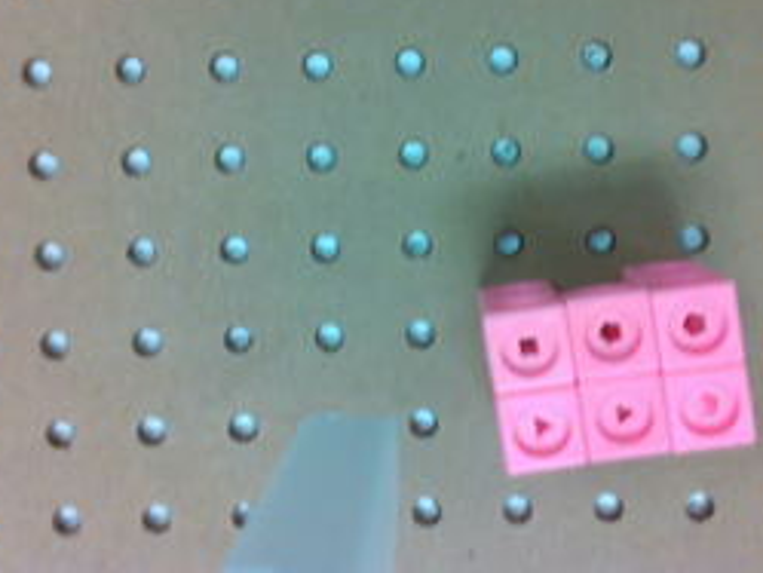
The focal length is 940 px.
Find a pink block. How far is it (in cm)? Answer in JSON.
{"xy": [540, 427], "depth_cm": 22.2}
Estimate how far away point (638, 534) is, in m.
0.26
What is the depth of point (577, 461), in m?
0.22
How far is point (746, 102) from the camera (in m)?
0.25
